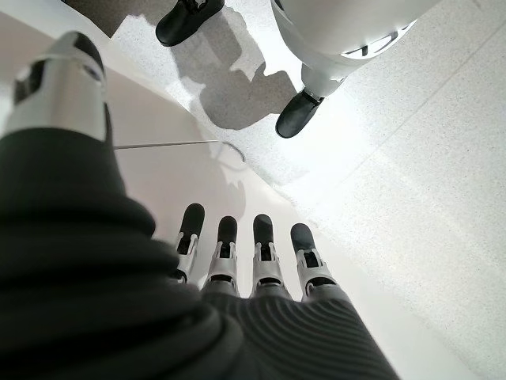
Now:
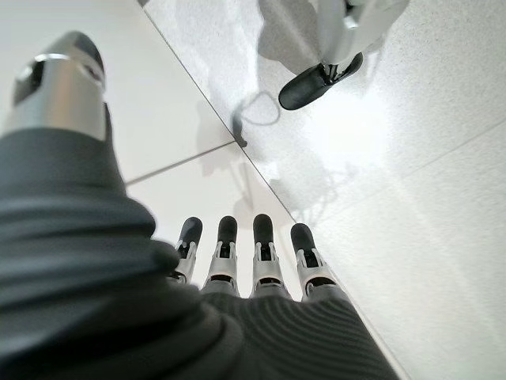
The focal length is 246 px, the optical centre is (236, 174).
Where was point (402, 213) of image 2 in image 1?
[392, 178]
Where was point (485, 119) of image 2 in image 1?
[435, 76]
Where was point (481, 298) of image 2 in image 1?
[489, 241]
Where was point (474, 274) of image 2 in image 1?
[474, 219]
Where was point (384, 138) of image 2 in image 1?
[355, 113]
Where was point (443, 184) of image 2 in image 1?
[419, 141]
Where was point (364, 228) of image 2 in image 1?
[362, 201]
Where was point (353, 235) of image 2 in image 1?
[354, 211]
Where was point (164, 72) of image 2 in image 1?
[142, 85]
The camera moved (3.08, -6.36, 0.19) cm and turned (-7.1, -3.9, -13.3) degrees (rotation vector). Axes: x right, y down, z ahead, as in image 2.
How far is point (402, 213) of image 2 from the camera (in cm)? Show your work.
In image 1: (392, 178)
Lens distortion: small
Without the rotation = (392, 178) rotated by (7.1, 3.9, 13.3) degrees = (414, 187)
Parallax in y = 187 − 213 = -26 px
Pixels from centre = 187 − 174 = 13 px
Depth = (focal length × move down − pixels from centre × move ahead) ÷ parallax = (246 × (-6.36) − 13 × 0.19) ÷ (-26) = (-1564.56 − 2.47) ÷ (-26) = -1567.03 ÷ (-26) = 60.3 cm
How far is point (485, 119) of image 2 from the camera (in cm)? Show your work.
In image 1: (435, 76)
Lens distortion: too large to triangulate
Estimated depth ≈ 51.9 cm
